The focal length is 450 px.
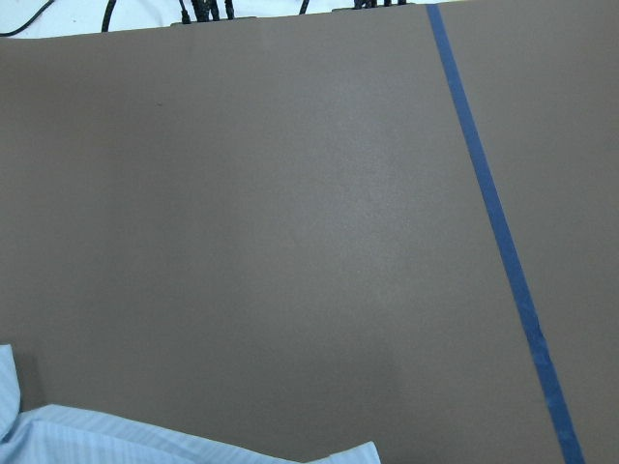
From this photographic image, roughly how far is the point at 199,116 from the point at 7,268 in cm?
15.5

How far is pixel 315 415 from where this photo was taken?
23.2 centimetres

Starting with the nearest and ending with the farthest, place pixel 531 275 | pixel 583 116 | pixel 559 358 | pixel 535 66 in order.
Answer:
pixel 559 358
pixel 531 275
pixel 583 116
pixel 535 66

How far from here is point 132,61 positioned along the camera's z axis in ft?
1.12

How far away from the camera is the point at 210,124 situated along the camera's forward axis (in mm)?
315

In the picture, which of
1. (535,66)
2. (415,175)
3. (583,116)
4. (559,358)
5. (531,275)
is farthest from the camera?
(535,66)

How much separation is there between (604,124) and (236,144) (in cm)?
25.8

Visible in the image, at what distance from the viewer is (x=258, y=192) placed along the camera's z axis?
291mm

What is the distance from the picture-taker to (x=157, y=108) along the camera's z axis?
32.1cm

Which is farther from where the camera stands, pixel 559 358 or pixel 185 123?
pixel 185 123

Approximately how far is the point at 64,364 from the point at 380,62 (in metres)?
0.29

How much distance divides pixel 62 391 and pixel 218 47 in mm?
260

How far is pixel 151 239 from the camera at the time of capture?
27.7 cm

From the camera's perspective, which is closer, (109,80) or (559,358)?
(559,358)

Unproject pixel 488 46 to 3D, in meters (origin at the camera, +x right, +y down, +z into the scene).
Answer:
(0.138, -0.142, 0.345)

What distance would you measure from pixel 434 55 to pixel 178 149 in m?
0.20

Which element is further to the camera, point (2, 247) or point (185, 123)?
point (185, 123)

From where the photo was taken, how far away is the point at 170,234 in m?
0.28

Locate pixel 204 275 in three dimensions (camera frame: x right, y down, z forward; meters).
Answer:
(-0.063, 0.027, 0.266)

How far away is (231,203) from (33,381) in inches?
5.82

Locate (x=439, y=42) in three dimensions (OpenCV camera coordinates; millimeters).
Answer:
(100, -147, 348)

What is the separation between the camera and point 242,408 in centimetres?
23.4

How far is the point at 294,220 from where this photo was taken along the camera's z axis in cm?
28.2
